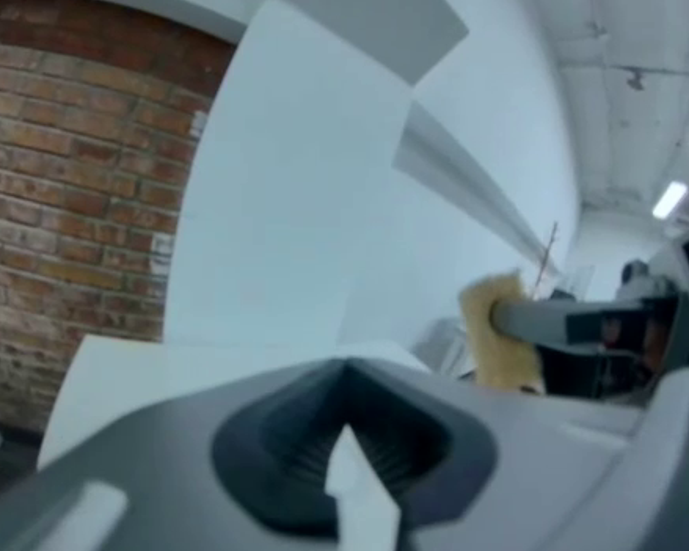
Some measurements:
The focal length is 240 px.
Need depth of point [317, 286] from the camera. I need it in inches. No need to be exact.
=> Its depth is about 21 in.
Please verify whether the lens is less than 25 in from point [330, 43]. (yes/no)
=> yes
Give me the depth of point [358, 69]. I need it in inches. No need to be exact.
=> That's 15 in.
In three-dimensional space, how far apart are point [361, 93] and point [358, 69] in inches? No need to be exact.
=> It comes to 2 in.
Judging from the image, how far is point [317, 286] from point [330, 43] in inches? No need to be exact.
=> I get 21 in.
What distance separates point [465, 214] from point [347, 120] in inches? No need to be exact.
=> I'd say 36 in.
